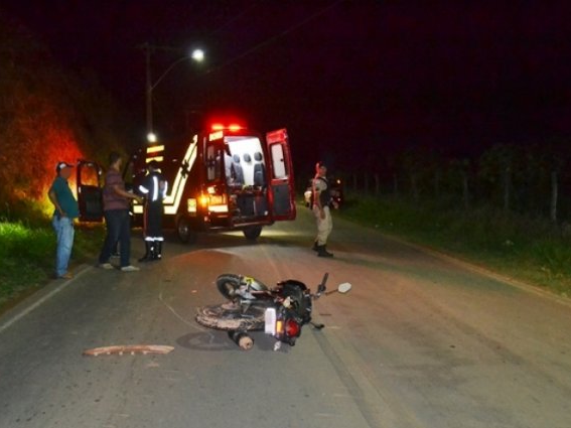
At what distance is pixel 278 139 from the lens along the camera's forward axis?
56.2 ft

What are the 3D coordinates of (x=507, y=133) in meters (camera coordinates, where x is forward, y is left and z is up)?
(56.89, -17.20, 6.26)

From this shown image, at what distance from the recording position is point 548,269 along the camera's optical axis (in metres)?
13.0

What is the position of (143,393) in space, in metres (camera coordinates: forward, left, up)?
(5.68, 1.10, -1.39)

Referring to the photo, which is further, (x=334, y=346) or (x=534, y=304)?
(x=534, y=304)

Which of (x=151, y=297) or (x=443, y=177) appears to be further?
(x=443, y=177)

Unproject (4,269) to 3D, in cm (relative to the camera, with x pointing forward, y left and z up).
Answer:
(1158, 442, -87)

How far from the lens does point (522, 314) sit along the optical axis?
9021mm

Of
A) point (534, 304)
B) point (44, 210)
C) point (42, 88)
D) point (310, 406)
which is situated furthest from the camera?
point (42, 88)

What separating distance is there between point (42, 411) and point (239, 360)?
6.36ft

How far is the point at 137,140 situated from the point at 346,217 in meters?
15.4

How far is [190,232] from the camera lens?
17467 mm

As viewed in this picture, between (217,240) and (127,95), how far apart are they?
26.6 meters

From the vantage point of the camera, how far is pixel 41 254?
1307 cm

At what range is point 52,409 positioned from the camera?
5.34 m

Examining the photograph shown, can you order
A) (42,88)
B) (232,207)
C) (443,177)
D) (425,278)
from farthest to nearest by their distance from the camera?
(443,177) → (42,88) → (232,207) → (425,278)

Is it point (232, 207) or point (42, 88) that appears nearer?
point (232, 207)

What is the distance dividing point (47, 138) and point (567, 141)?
17.4 metres

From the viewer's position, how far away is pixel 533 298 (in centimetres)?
1028

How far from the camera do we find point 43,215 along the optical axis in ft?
66.2

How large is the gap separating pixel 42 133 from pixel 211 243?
9.56m

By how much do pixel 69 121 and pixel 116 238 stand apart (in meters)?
16.5

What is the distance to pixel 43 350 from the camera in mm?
7061
